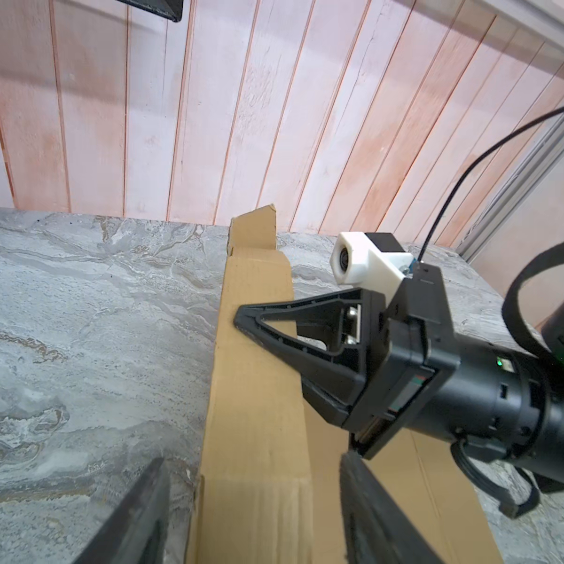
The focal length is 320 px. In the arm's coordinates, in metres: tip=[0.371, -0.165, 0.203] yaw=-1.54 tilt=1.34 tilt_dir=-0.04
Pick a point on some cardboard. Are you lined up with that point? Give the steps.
Cardboard: at (267, 500)
Going straight down, the gripper lands at: (218, 528)
Offset right in the image ≈ 0.018 m
Offset up in the image ≈ 0.008 m
Image right, in the arm's axes = (cos(yaw), sin(yaw)) = (cos(-1.54), sin(-1.54)) = (0.031, -1.000)
Image up, in the arm's axes = (-sin(yaw), cos(yaw)) = (1.000, 0.031)
Move = offset right × image right + offset up × image up = 0.018 × (0.031, -1.000) + 0.008 × (1.000, 0.031) = (0.009, -0.018) m
New position = tip + move = (0.371, -0.165) + (0.009, -0.018) = (0.380, -0.183) m
Length of the move = √(0.009² + (-0.018)²) = 0.02012 m
Lined up (within 0.02 m)? 0.02012 ≥ 0.02, so no
